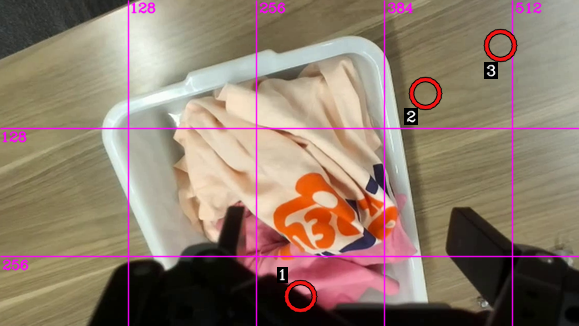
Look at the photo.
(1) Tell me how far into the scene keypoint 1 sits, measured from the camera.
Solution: 9.1 cm.
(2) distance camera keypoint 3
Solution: 42.9 cm.
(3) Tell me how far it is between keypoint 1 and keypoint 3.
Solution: 44.0 cm.
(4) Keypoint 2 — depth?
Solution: 44.4 cm.
